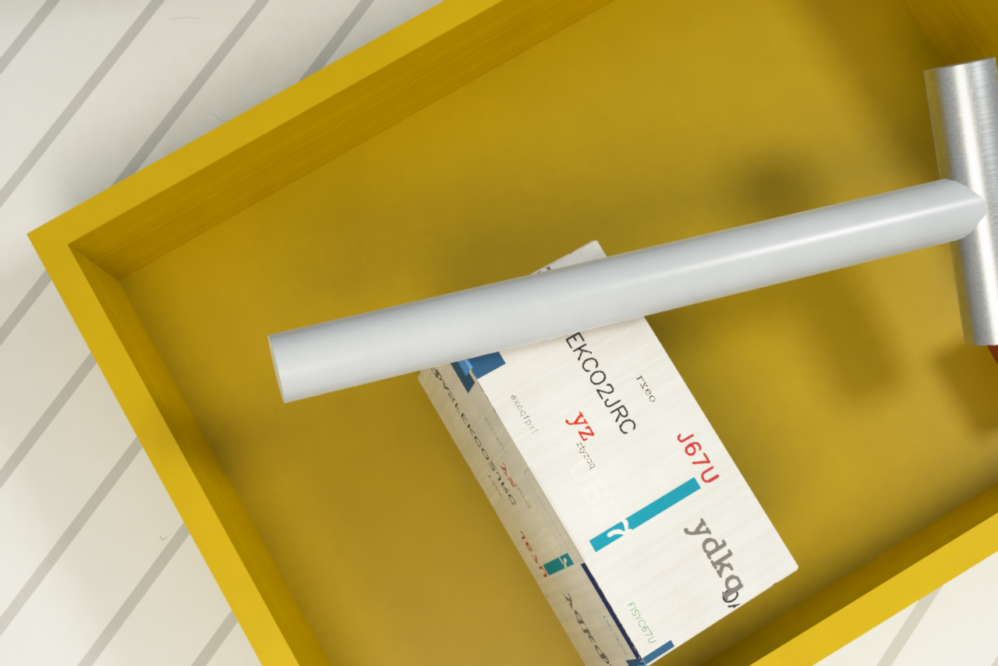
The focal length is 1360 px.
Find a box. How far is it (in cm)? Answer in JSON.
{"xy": [610, 486], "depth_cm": 49.8}
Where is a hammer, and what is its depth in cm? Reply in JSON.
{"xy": [695, 265], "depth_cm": 50.0}
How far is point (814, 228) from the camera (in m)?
0.511
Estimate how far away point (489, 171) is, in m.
0.619
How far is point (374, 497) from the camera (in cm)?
59.5
